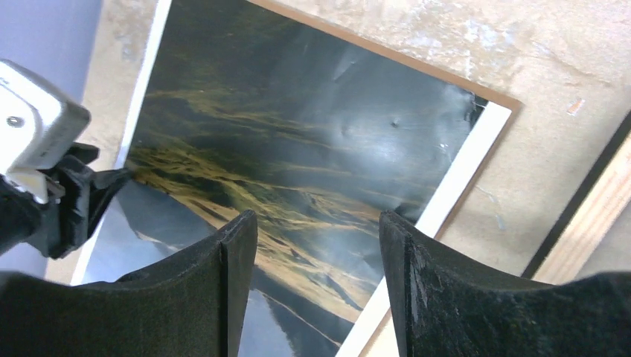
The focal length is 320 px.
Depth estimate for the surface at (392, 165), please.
21.2 centimetres
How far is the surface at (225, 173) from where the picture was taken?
27.2 centimetres
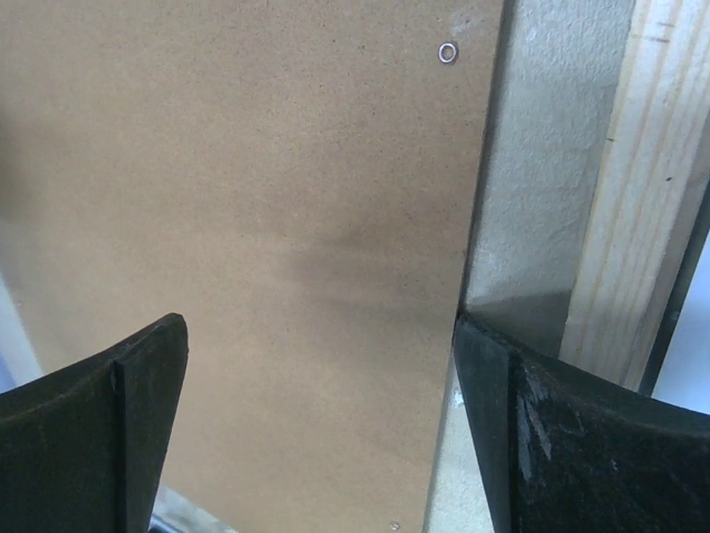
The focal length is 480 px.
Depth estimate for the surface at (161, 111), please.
17.2 centimetres
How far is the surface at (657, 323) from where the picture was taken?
12.0 centimetres
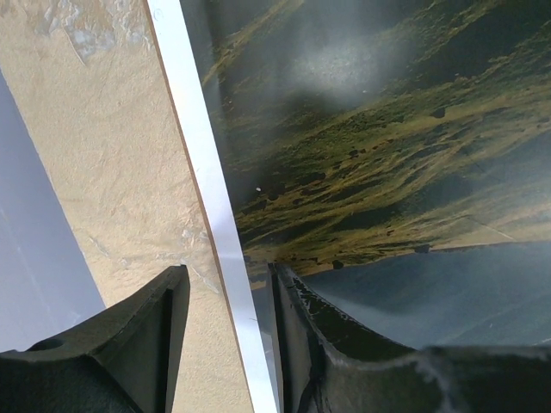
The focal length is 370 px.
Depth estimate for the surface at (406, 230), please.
12.9 centimetres
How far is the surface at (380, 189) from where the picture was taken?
12.7 centimetres
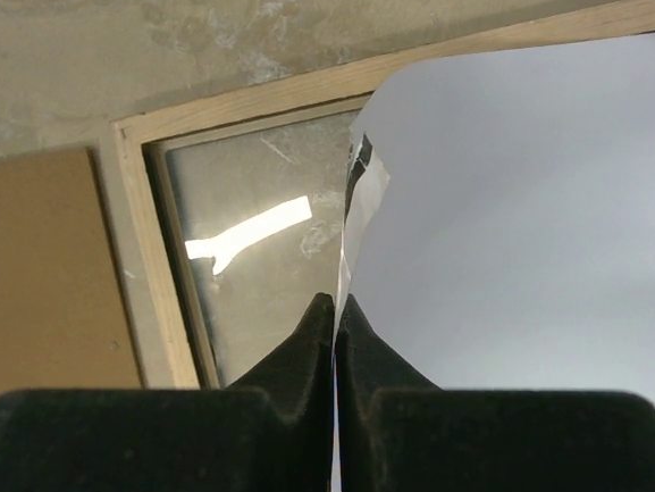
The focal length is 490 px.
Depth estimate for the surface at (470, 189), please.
24.1 centimetres
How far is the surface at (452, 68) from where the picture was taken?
22.9 centimetres
